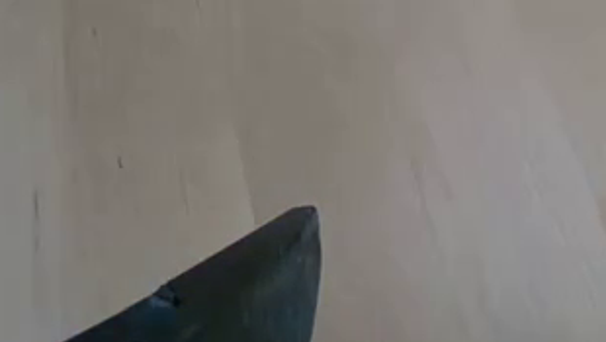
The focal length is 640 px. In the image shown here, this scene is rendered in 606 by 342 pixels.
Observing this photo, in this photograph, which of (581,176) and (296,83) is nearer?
(581,176)

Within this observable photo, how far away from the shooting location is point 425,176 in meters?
0.179

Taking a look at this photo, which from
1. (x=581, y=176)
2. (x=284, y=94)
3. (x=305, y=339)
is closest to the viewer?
(x=305, y=339)

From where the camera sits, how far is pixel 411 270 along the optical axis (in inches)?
6.76

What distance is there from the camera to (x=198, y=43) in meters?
0.205

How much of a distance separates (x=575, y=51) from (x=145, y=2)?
0.137 m

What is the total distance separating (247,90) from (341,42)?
0.032 m

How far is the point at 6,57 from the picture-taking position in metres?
0.213

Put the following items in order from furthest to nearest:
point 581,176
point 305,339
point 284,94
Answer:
1. point 284,94
2. point 581,176
3. point 305,339

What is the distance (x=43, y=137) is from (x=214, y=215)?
0.057 meters

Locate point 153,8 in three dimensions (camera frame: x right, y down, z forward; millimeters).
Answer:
(-47, -52, 212)

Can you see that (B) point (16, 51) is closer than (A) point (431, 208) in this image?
No

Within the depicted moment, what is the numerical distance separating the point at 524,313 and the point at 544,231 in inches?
0.91

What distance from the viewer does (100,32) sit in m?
0.211

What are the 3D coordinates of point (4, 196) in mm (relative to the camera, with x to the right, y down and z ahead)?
(-82, 7, 198)

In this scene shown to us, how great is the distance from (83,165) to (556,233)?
0.445 feet

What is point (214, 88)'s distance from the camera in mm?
199

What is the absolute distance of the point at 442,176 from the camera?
0.178 m

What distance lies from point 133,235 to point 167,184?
0.053 ft

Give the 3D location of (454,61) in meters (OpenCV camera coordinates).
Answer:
(0.046, -0.034, 0.189)

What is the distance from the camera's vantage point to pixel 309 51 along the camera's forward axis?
19.8cm

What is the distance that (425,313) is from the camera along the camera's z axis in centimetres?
16.8
